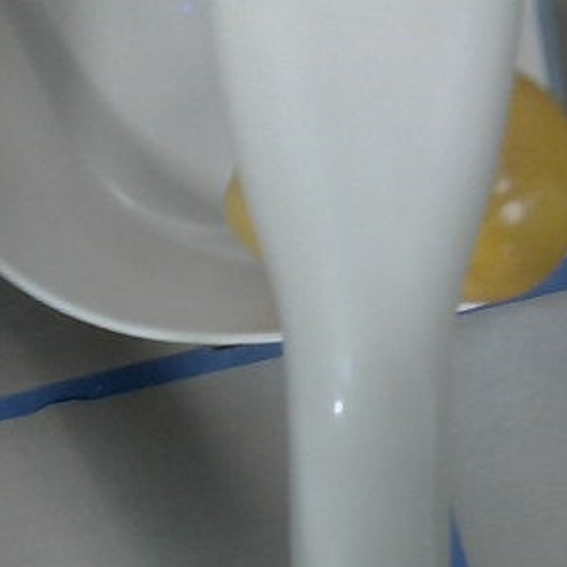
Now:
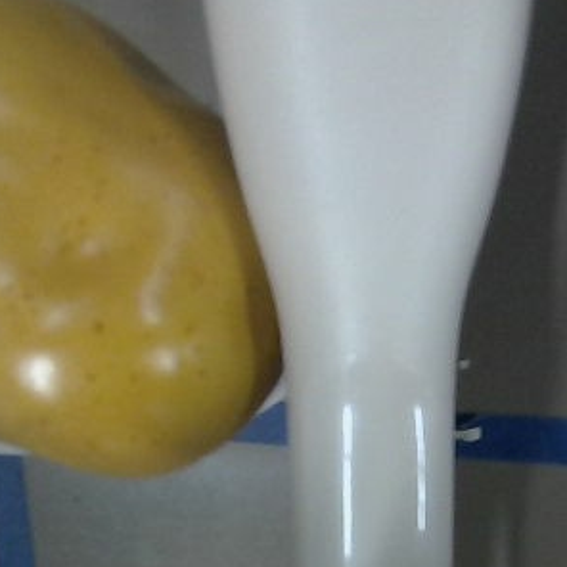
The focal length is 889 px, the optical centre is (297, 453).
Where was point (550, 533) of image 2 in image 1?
out of view
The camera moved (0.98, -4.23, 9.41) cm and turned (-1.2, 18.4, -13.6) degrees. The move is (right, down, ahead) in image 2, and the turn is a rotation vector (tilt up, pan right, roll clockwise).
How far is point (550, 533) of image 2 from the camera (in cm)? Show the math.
Match in image 1: out of view, so can't triangulate
Estimated depth ≈ 18.3 cm
